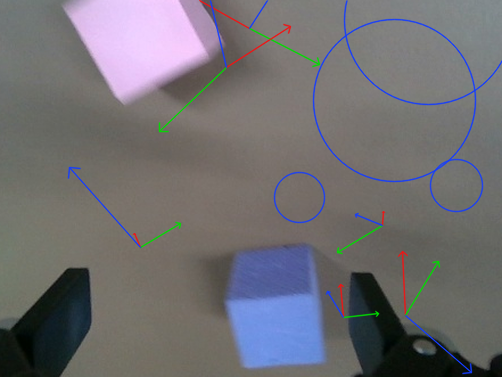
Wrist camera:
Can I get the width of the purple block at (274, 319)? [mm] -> I'd estimate 62 mm.
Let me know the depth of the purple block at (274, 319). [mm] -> It's about 291 mm away.
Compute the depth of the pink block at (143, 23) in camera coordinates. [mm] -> Looks like 243 mm.
